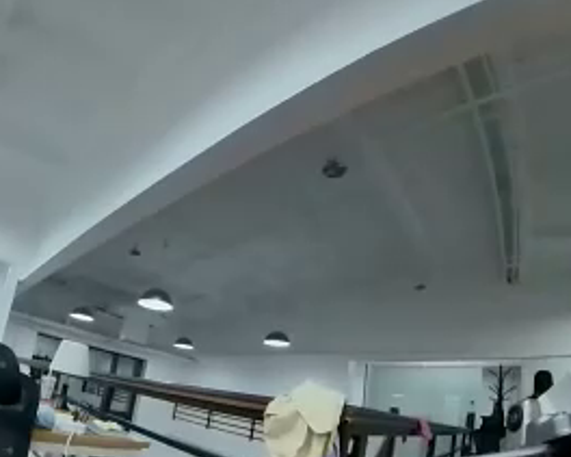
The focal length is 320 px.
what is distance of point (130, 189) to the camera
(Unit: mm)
About 2149mm from the camera.
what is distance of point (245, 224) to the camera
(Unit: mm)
About 4168mm from the camera.
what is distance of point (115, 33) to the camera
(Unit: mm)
About 2506mm from the camera.
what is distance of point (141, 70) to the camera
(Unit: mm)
About 2871mm from the camera.
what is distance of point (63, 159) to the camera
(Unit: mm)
About 3684mm from the camera.
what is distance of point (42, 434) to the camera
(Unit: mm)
About 643mm from the camera.
